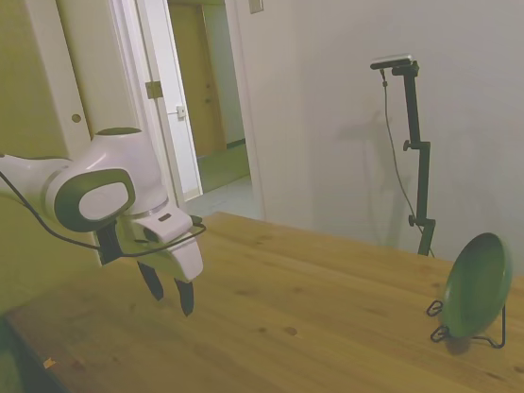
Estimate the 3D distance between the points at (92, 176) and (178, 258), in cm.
18.0
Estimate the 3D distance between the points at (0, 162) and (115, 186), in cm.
16.4
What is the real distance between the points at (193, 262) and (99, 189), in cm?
18.9
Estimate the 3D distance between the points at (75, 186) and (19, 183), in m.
0.120
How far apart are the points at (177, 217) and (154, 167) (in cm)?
9.0
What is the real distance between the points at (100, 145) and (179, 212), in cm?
16.3
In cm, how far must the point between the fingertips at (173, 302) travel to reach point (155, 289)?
4.5
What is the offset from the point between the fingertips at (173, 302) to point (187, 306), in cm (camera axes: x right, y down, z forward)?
3.6, -0.6, -3.8
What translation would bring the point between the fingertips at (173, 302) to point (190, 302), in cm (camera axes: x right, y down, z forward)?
4.0, -1.2, -3.4
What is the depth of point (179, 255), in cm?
59.1
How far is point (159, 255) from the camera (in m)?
0.635
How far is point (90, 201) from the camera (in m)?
0.513
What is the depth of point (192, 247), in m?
0.609
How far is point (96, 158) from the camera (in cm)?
54.1
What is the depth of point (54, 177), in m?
0.532
